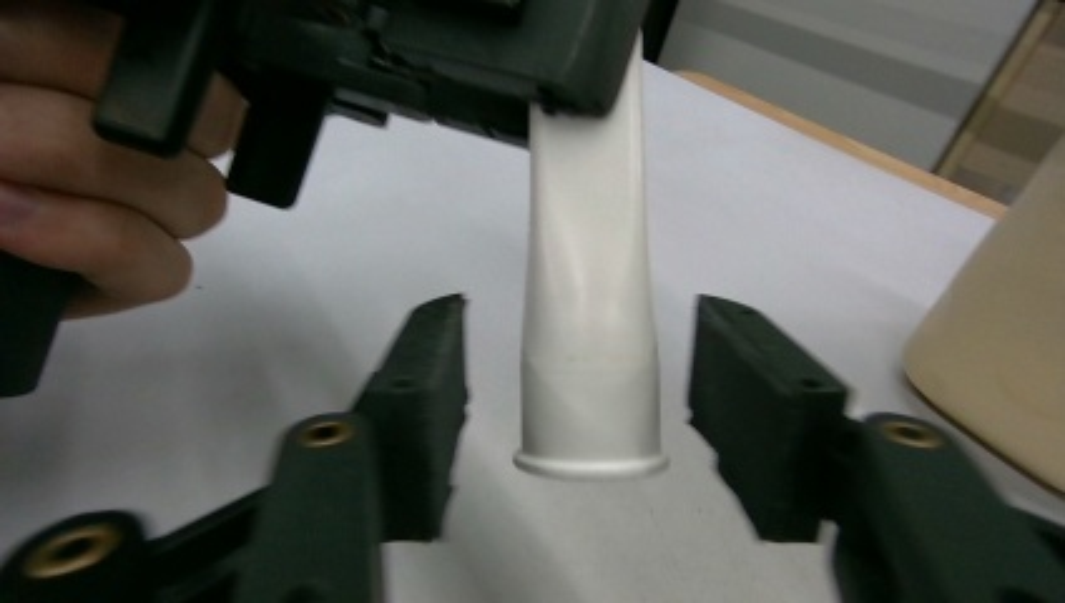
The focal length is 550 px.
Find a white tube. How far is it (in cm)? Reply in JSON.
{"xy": [589, 347], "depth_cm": 9.7}
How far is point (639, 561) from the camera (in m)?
0.156
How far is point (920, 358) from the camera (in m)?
0.208
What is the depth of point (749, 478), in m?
0.082
